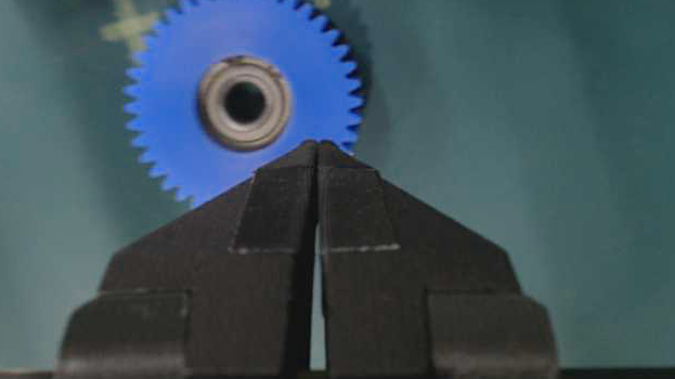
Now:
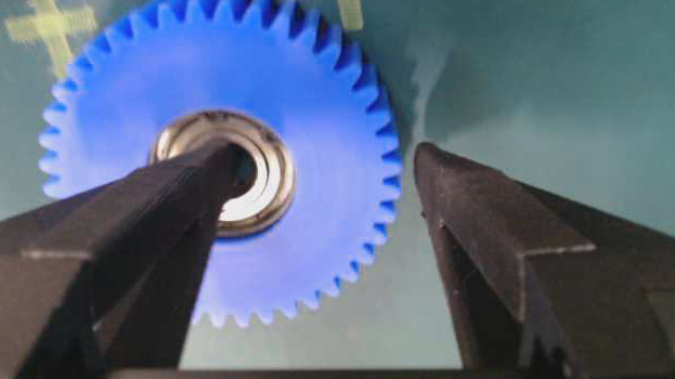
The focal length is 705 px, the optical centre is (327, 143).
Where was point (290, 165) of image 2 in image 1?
[288, 91]
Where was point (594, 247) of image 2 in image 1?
on the gripper
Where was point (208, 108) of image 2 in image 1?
[229, 57]
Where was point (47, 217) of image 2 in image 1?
on the gripper
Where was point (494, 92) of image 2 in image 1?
[423, 41]
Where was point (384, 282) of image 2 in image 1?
hidden
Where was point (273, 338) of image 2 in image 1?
hidden
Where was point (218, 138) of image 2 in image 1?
[238, 80]
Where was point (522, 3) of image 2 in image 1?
out of view
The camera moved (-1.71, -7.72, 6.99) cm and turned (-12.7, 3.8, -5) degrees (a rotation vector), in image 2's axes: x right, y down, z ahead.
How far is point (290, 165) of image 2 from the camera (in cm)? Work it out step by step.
In image 1: (288, 91)
Lens distortion: small
Without the rotation = (288, 91) rotated by (12.7, -3.8, 5) degrees = (250, -78)
Shift in y = -78 − 165 = -243 px
Pixels from centre = -78 − 143 = -221 px
Depth = (focal length × move down − pixels from centre × move ahead) ÷ shift = (705 × (-7.72) − (-221) × 6.99) ÷ (-243) = (-5442.6 − (-1544.79)) ÷ (-243) = -3897.81 ÷ (-243) = 16.0 cm
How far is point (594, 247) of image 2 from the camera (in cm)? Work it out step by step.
In image 1: it moves with the camera, so can't triangulate
Depth ≈ 9.0 cm
